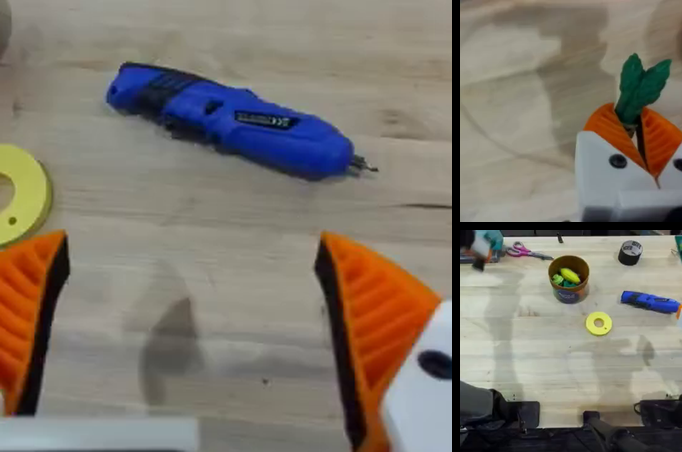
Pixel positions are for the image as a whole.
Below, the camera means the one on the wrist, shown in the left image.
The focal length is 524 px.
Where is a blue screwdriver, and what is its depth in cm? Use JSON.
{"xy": [232, 116], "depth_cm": 41.4}
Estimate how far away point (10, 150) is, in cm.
44.2
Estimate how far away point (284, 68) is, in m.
0.47
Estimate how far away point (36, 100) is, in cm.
47.1
